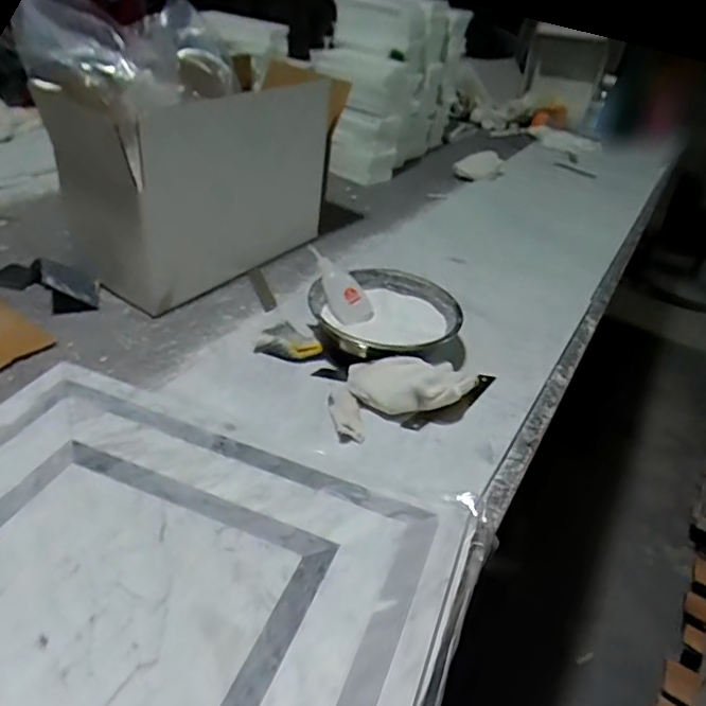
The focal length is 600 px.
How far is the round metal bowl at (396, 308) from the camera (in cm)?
66.6
